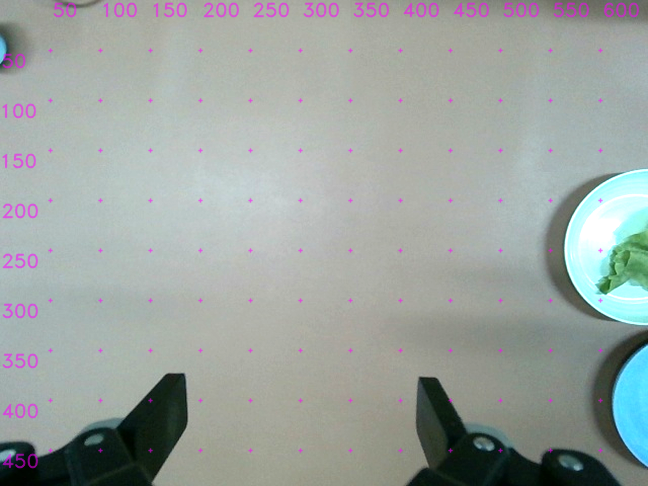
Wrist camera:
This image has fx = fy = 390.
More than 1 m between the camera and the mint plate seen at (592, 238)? No
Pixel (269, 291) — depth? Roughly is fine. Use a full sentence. The camera is separated from pixel (269, 291) by 0.57 m.
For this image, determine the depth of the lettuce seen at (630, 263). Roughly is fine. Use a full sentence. The distance between the lens and the lettuce seen at (630, 263) is 0.50 m.
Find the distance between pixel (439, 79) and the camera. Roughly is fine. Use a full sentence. The camera sees pixel (439, 79) at a depth of 0.53 m.
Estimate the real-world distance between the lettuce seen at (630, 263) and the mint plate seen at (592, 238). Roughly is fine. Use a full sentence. The actual distance between the lettuce seen at (630, 263) and the mint plate seen at (592, 238) is close to 0.05 m.
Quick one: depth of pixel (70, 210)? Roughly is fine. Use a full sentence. The estimated depth of pixel (70, 210) from the camera is 0.60 m.
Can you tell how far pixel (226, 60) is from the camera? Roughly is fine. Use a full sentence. The range from the camera to pixel (226, 60) is 0.56 m.
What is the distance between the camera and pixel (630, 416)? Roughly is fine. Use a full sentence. The depth of pixel (630, 416) is 0.51 m.
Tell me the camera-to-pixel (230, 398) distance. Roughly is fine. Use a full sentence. Pixel (230, 398) appears at a camera distance of 0.58 m.
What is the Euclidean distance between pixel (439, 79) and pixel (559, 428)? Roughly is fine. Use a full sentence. Pixel (439, 79) and pixel (559, 428) sit about 0.51 m from each other.
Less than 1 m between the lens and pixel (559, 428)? Yes
